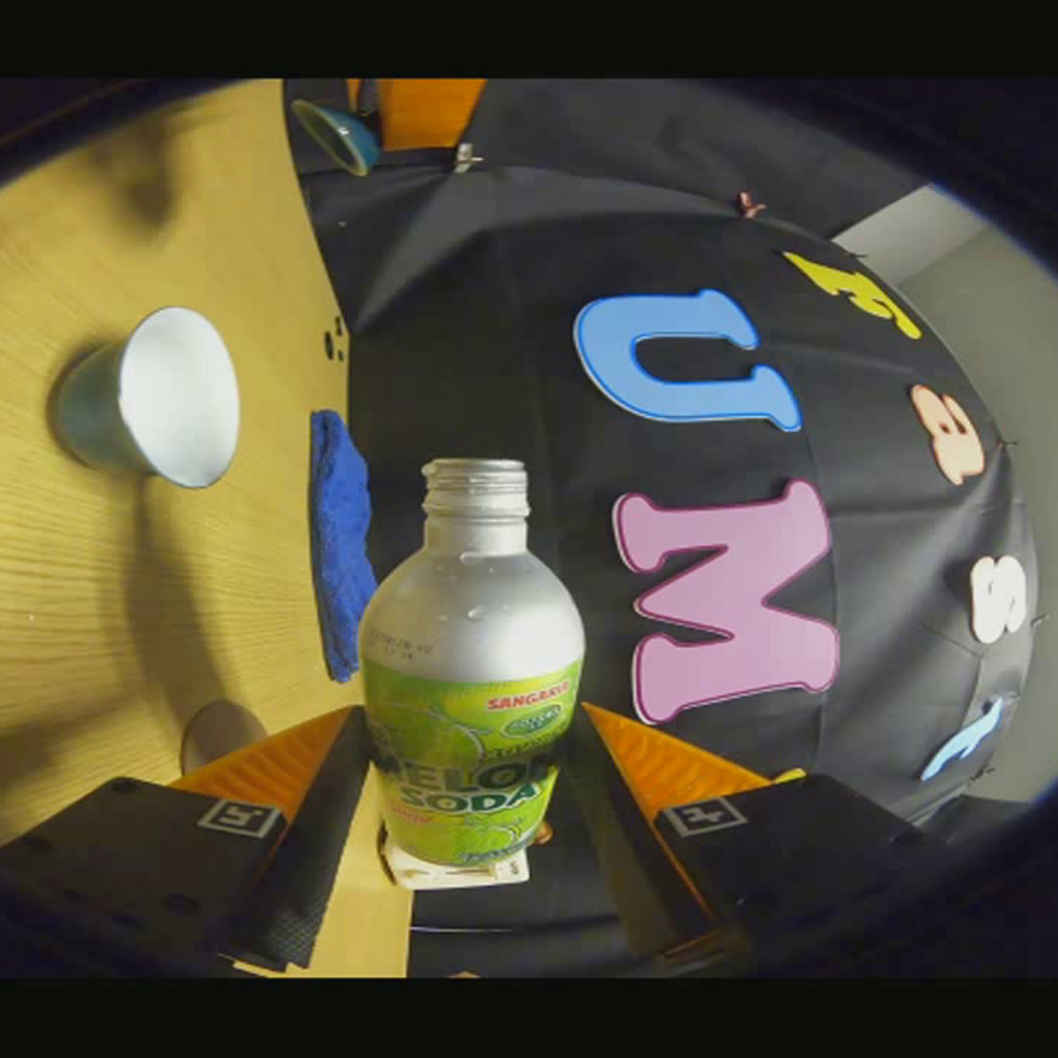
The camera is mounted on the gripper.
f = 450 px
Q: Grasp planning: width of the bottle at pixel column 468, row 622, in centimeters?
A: 6
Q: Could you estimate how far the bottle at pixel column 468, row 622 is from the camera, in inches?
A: 4
